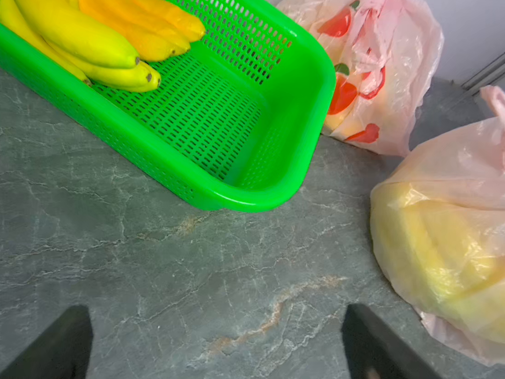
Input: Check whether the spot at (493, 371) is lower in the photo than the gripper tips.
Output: Yes.
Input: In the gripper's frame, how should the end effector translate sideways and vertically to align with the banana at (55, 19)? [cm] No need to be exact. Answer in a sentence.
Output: Aligning the claw with the banana at (55, 19) in the gripper's frame takes 13 centimetres left and 6 centimetres up.
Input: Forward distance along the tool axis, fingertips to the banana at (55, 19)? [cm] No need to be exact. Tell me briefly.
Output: 21 centimetres from the fingertips.
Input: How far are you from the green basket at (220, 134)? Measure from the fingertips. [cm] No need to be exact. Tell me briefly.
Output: roughly 29 centimetres
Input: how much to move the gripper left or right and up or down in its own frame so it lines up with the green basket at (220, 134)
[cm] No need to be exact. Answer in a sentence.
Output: The gripper should go 1 centimetre right and 7 centimetres down.
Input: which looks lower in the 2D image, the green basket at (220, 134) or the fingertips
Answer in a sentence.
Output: In the 2D image, the fingertips appear lower than the green basket at (220, 134).
